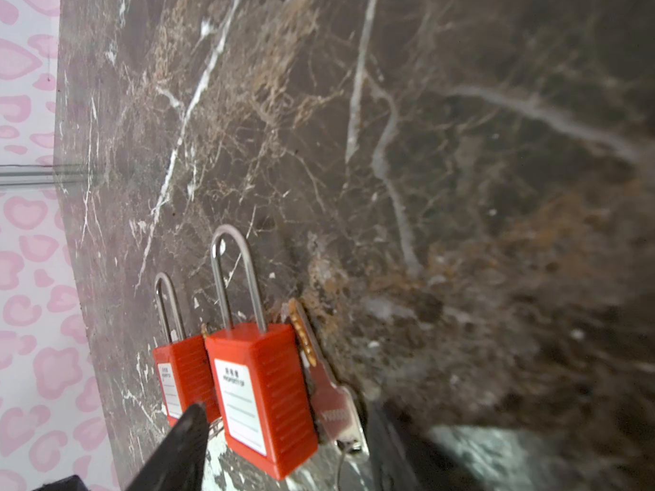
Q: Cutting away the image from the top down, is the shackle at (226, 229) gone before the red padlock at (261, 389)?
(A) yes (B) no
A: (A) yes
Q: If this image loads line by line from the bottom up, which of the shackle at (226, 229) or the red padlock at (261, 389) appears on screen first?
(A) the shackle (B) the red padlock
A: (B) the red padlock
